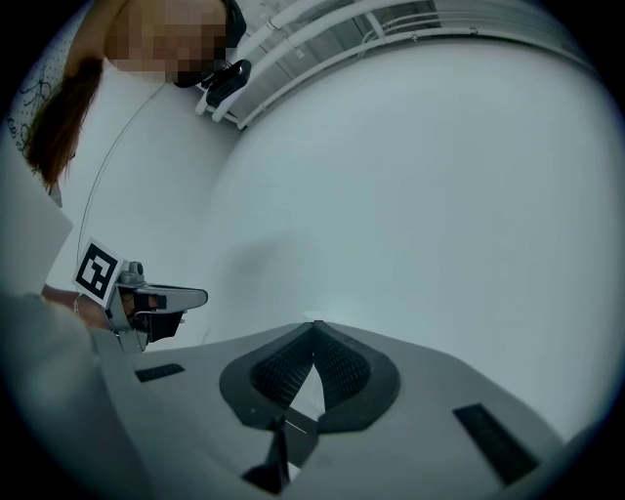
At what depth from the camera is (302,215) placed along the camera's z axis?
29.7 centimetres

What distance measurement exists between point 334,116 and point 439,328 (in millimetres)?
556

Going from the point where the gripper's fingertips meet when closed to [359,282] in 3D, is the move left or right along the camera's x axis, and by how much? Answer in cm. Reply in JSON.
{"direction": "right", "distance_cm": 7.1}

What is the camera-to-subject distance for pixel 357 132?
0.284 m

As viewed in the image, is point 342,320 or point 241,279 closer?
point 342,320

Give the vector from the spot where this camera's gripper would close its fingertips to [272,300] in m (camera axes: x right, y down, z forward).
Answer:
(-0.071, 0.047, 0.167)

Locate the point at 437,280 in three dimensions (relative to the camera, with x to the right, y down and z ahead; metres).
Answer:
(0.146, 0.037, 0.142)

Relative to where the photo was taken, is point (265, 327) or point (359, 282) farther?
point (265, 327)

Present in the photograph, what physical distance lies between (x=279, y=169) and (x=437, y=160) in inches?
15.81

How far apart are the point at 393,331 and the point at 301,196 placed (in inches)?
11.77

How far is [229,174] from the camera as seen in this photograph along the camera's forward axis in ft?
2.484

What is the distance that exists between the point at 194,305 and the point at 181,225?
90.9 cm

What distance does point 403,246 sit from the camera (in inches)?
6.91

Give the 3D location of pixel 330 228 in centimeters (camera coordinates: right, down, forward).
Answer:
(3.0, -3.6, 24.9)

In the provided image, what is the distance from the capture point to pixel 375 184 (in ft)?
0.735

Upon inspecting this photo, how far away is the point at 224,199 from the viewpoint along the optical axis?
647 millimetres

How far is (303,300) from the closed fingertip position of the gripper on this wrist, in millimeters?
134

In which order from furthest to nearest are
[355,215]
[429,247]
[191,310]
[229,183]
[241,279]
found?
[229,183] → [191,310] → [241,279] → [355,215] → [429,247]

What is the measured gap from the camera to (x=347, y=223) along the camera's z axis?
23.4 cm

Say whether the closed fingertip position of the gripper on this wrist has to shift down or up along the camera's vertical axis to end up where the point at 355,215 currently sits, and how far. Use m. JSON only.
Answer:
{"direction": "up", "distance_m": 0.108}

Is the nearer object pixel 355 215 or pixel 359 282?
pixel 359 282

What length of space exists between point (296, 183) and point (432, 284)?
13.36 inches

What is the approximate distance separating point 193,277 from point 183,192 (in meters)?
0.651

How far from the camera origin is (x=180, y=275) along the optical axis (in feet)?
2.456

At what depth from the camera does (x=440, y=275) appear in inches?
5.55

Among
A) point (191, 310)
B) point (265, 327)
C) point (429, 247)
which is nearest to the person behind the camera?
point (429, 247)

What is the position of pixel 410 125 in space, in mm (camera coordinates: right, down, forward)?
(197, -250, 212)
